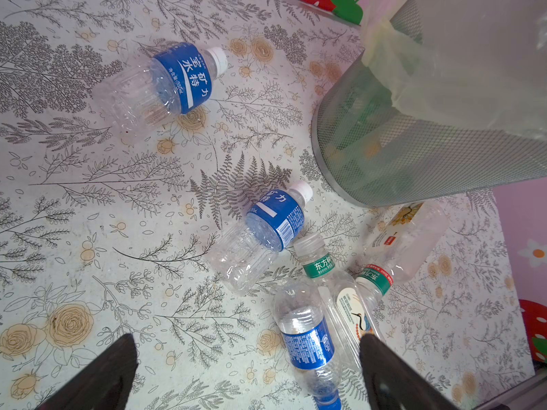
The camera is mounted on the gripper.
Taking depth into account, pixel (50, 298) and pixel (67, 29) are 0.29 m apart.
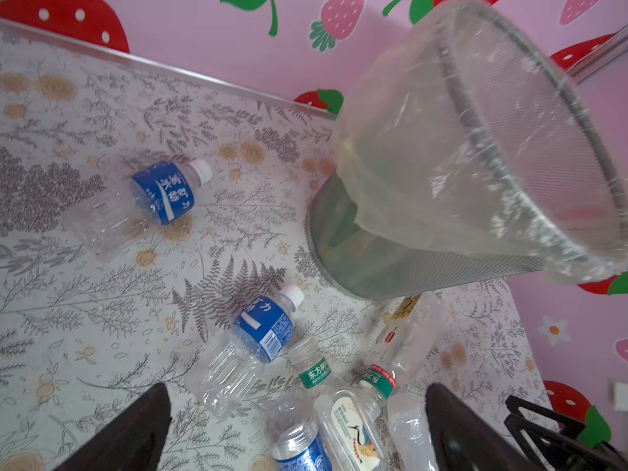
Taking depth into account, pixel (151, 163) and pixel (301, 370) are 0.33 m apart.
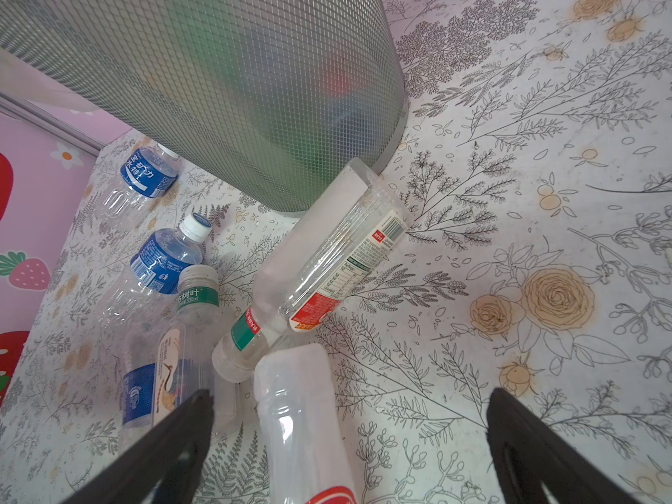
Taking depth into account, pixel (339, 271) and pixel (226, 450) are 0.20 m apart.
